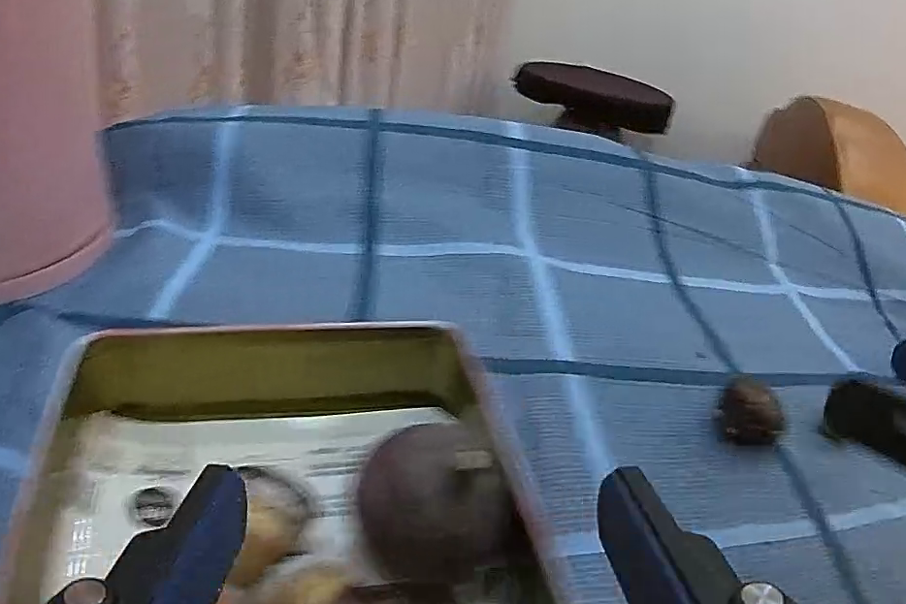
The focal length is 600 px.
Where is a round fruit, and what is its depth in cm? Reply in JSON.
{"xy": [428, 509], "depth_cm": 15.9}
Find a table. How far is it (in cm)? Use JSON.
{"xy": [607, 270], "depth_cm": 37.3}
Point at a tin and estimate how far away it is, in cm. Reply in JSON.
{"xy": [471, 368], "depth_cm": 21.2}
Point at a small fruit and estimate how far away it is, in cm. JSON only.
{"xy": [750, 410], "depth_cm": 24.3}
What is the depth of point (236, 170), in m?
0.39
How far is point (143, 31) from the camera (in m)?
0.99
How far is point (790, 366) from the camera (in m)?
0.31
